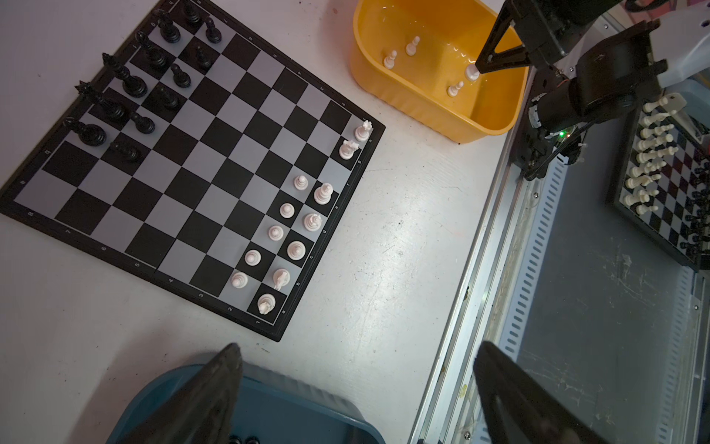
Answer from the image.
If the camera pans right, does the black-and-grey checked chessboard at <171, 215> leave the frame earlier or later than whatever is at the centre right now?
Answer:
Earlier.
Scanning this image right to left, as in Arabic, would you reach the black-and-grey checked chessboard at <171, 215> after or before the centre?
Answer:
After.
